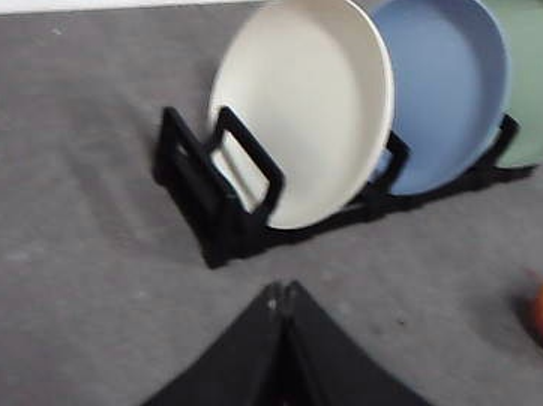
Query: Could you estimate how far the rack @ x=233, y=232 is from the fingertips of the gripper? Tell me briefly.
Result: Straight-line range from the fingertips to the rack @ x=233, y=232: 42.2 centimeters.
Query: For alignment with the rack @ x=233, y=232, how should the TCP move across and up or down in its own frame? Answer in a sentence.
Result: The sideways and vertical offset from the gripper's axis to the rack @ x=233, y=232 is 4.0 centimeters left and 17.1 centimeters down.
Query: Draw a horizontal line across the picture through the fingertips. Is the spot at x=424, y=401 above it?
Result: No.
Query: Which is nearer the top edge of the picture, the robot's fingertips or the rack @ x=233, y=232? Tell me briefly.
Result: The rack @ x=233, y=232 is nearer the top of the picture than the robot's fingertips.
